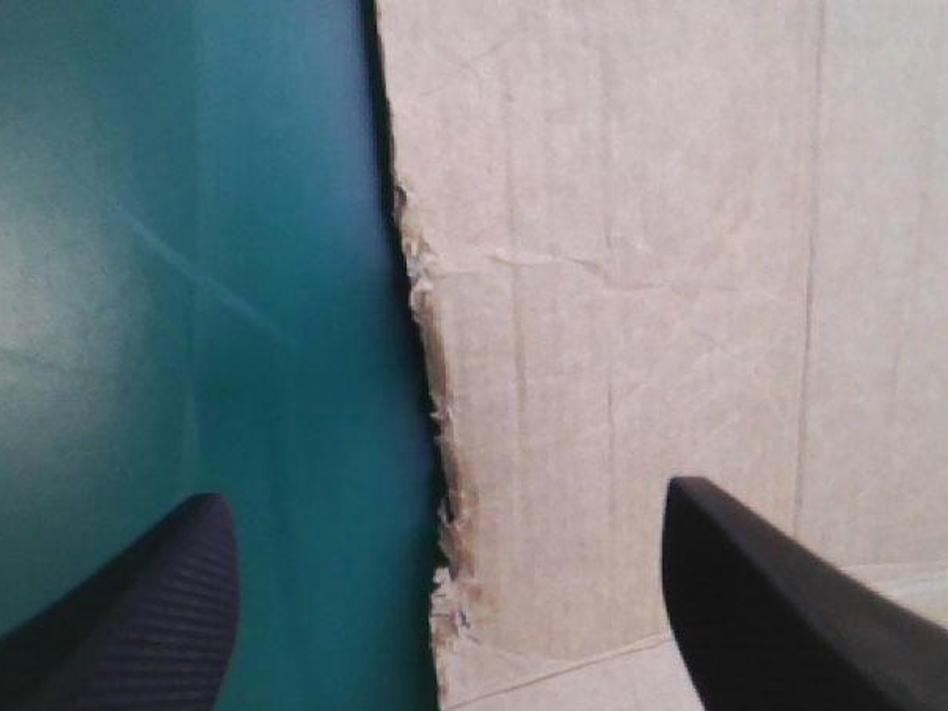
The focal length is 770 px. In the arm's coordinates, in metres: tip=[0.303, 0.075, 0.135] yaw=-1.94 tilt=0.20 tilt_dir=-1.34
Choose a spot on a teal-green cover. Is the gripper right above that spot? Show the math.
Teal-green cover: at (175, 309)
Going straight down, the gripper lands at: (402, 414)
Offset right in the image ≈ -0.046 m
Offset up in the image ≈ 0.027 m
Image right, in the arm's axes = (cos(yaw), sin(yaw)) = (cos(-1.94), sin(-1.94)) = (-0.361, -0.933)
Image up, in the arm's axes = (-sin(yaw), cos(yaw)) = (0.933, -0.361)
Move = offset right × image right + offset up × image up = -0.046 × (-0.361, -0.933) + 0.027 × (0.933, -0.361) = (0.042, 0.033) m
New position = tip + move = (0.303, 0.075) + (0.042, 0.033) = (0.345, 0.108) m
Length of the move = √(0.042² + 0.033²) = 0.053 m
Lined up (within 0.02 m)? 0.053 ≥ 0.02, so no
